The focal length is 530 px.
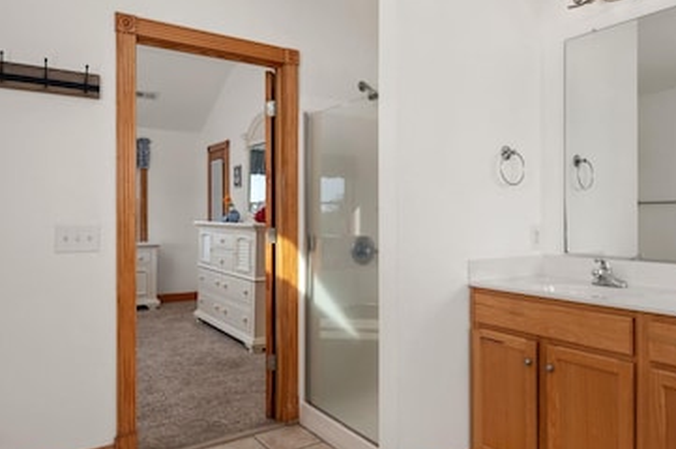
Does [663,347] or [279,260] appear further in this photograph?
[279,260]

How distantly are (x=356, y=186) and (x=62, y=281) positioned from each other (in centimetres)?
141

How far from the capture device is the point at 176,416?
10.5 ft

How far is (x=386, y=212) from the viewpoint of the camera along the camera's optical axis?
7.13ft

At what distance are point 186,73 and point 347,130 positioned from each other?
3.81 meters

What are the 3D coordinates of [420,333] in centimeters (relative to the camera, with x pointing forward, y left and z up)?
(220, -35, -46)

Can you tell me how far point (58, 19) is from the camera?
7.74ft

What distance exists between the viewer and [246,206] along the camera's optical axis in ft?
20.1

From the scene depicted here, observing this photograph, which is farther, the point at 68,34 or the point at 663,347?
the point at 68,34

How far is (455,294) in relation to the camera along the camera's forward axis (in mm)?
2303

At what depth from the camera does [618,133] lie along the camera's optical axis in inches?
90.2

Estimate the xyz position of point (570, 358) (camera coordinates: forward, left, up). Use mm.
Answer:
(1915, -870, -496)

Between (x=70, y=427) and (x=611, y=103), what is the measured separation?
9.28 feet

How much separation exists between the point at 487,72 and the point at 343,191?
950 mm

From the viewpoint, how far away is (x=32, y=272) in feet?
7.66

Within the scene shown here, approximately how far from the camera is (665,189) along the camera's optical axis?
2110mm

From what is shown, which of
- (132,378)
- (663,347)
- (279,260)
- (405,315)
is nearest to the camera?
(663,347)

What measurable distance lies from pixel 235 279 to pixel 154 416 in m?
1.80

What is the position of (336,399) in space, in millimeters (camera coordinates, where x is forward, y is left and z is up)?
(2833, -1, -926)

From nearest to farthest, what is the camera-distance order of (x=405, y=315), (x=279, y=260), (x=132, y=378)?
1. (x=405, y=315)
2. (x=132, y=378)
3. (x=279, y=260)

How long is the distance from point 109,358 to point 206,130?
4970 mm

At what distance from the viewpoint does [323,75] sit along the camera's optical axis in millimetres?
3047
